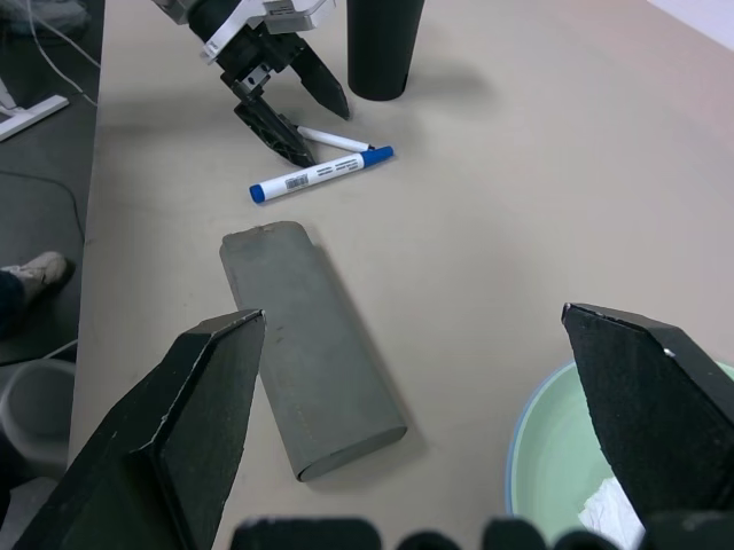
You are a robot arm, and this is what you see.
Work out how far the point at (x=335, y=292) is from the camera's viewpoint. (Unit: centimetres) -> 27.7
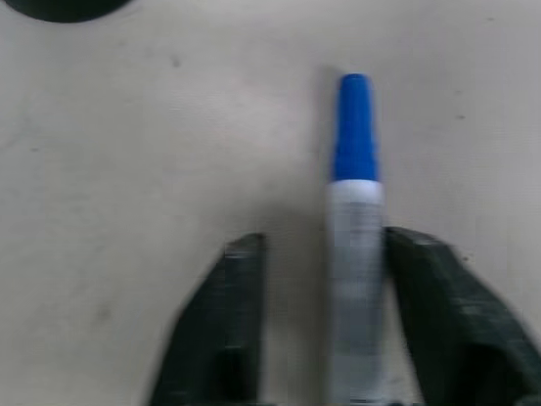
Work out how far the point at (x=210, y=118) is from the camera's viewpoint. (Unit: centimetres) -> 13.9
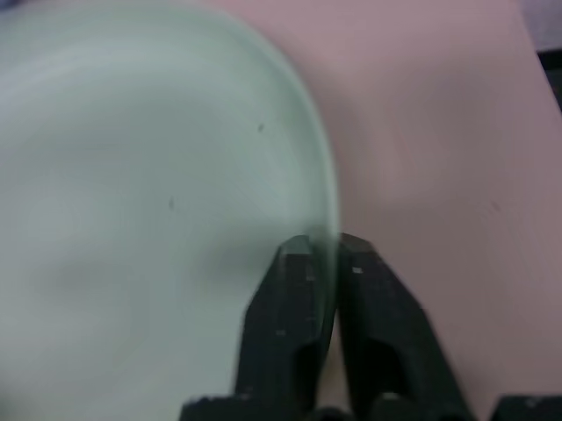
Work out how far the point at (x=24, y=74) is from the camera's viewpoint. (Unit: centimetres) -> 14.7
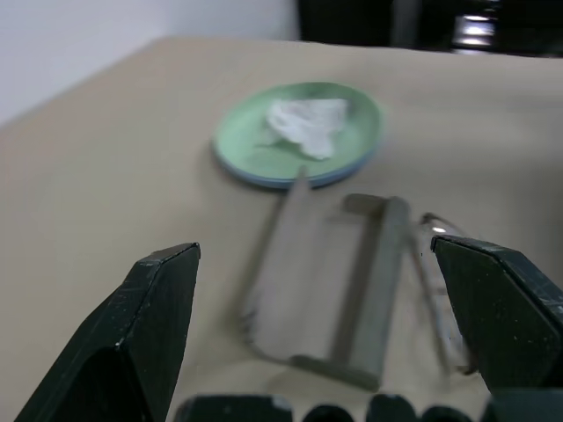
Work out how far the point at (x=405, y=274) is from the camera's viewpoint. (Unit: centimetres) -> 26.8
